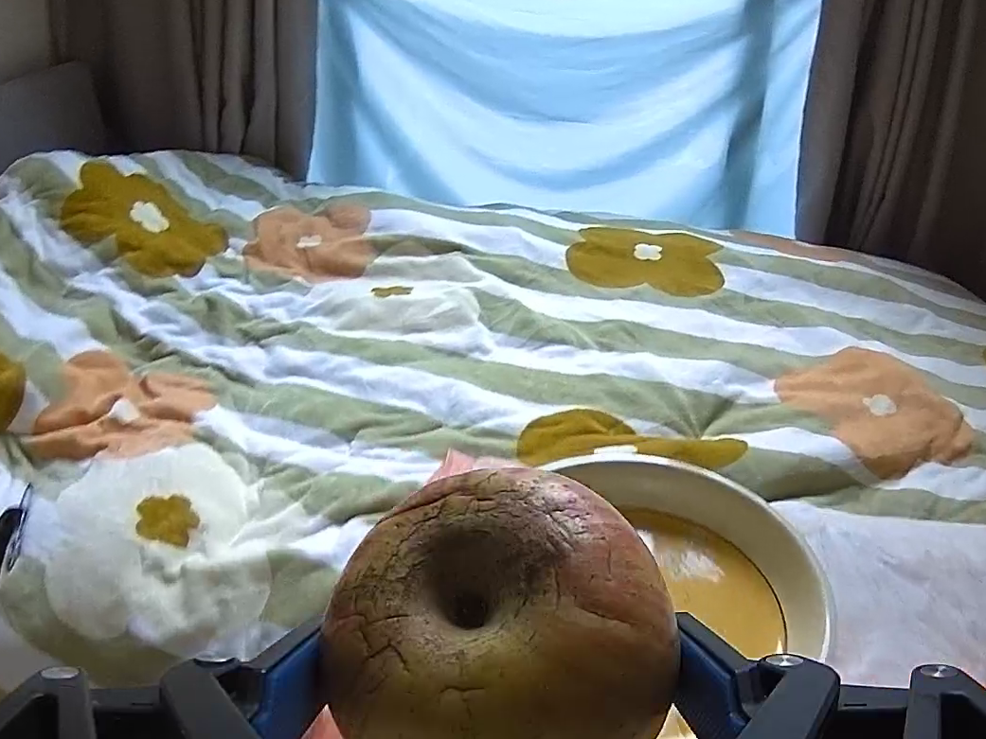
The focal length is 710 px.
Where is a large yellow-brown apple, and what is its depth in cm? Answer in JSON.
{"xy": [501, 631], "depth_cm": 11.3}
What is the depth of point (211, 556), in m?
0.628
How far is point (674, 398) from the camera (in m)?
0.851
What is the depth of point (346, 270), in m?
1.102
